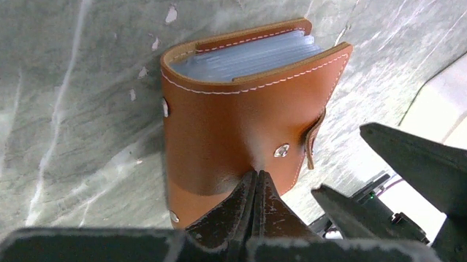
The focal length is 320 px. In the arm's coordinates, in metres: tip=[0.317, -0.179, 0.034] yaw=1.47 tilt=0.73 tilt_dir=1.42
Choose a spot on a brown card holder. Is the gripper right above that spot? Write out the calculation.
Brown card holder: pixel (243, 123)
Spot straight below the gripper: (223, 141)
Offset right in the picture ~ -0.006 m, ignoring height (the point only appears right of the landing spot because of the viewpoint)
Offset up in the picture ~ 0.044 m
Picture right, in the arm's axes = (cos(yaw), sin(yaw)) = (cos(1.47), sin(1.47)) = (0.101, 0.995)
Picture up, in the arm's axes = (-sin(yaw), cos(yaw)) = (-0.995, 0.101)
Move = offset right * picture right + offset up * picture up = -0.006 * (0.101, 0.995) + 0.044 * (-0.995, 0.101) = (-0.044, -0.002) m
Target = tip + move = (0.317, -0.179) + (-0.044, -0.002) = (0.273, -0.181) m
Length of the move = sqrt((-0.044)**2 + (-0.002)**2) = 0.044 m
Lined up (within 0.02 m)? 0.044 >= 0.02, so no
